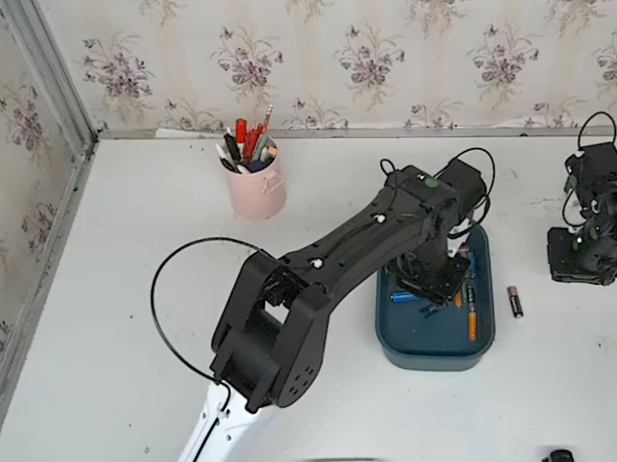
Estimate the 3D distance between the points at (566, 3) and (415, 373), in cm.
63.4
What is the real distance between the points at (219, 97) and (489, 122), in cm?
50.1
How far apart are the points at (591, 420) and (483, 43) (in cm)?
62.4
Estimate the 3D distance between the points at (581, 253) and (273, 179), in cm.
47.7
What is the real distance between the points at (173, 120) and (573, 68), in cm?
73.7
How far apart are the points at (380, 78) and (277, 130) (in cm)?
22.4
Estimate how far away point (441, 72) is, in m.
1.19
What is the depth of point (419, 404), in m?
0.92
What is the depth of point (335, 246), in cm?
65.3
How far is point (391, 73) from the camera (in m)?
1.18
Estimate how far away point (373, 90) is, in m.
1.21
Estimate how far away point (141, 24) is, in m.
1.09
